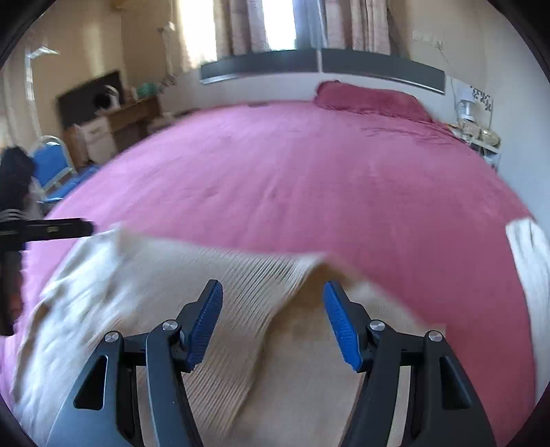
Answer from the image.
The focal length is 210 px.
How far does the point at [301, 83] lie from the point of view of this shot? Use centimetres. Its depth is about 123.2 cm.
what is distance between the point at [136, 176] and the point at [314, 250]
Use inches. Close to 22.4 in.
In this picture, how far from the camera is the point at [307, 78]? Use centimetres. I'd say 119.7 cm.
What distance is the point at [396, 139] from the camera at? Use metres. I'd say 0.589 m.
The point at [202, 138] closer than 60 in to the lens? yes
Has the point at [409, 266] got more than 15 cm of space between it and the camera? yes
